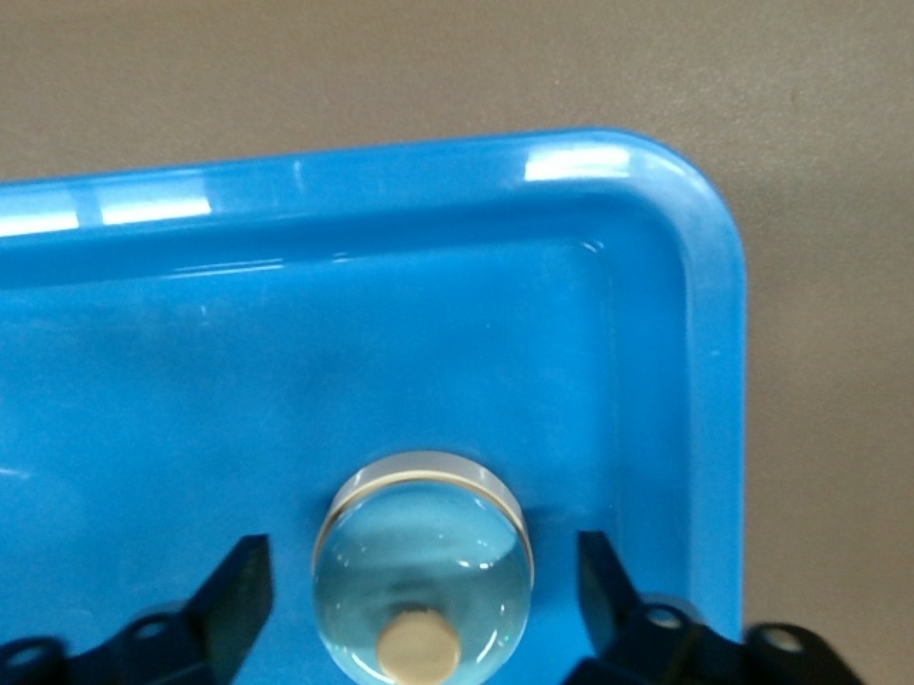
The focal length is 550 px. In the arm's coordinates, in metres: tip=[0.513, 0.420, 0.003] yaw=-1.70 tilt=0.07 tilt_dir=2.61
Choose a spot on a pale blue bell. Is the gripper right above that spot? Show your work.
Pale blue bell: at (424, 571)
Going straight down, the gripper lands at: (423, 545)
Gap right in the picture: about 0.003 m
Gap up in the picture: about 0.011 m, ignoring height (the point only appears below the landing spot because of the viewpoint)
Picture right, in the arm's axes = (cos(yaw), sin(yaw)) = (cos(-1.70), sin(-1.70)) = (-0.129, -0.992)
Picture up, in the arm's axes = (-sin(yaw), cos(yaw)) = (0.992, -0.129)
Move = gap right * picture right + gap up * picture up = 0.003 * (-0.129, -0.992) + 0.011 * (0.992, -0.129) = (0.011, -0.004) m
Target = tip + move = (0.513, 0.420) + (0.011, -0.004) = (0.524, 0.416) m
Length of the move = sqrt(0.011^2 + (-0.004)^2) = 0.012 m
Lined up (within 0.02 m)? 0.012 < 0.02, so yes
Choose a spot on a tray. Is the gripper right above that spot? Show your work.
Tray: at (430, 298)
Going straight down, the gripper lands at: (423, 545)
Gap right in the picture: about 0.004 m
Gap up in the picture: about 0.073 m
Picture right, in the arm's axes = (cos(yaw), sin(yaw)) = (cos(-1.70), sin(-1.70)) = (-0.129, -0.992)
Picture up, in the arm's axes = (-sin(yaw), cos(yaw)) = (0.992, -0.129)
Move = gap right * picture right + gap up * picture up = 0.004 * (-0.129, -0.992) + 0.073 * (0.992, -0.129) = (0.072, -0.013) m
Target = tip + move = (0.513, 0.420) + (0.072, -0.013) = (0.585, 0.407) m
Length of the move = sqrt(0.072^2 + (-0.013)^2) = 0.073 m
Lined up (within 0.02 m)? 0.073 >= 0.02, so no
